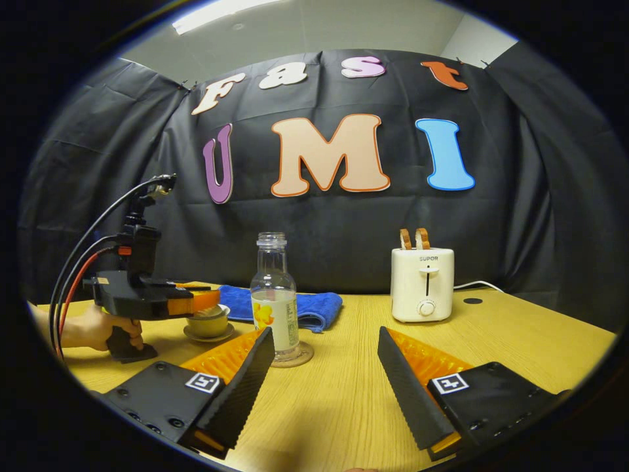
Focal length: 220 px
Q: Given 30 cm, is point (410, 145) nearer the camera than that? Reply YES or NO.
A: NO
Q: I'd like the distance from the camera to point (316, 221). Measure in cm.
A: 67 cm
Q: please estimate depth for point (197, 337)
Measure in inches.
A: 11 in
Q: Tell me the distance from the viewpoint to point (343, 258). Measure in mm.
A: 660 mm
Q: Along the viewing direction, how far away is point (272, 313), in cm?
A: 26 cm
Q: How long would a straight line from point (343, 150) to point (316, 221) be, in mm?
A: 283 mm
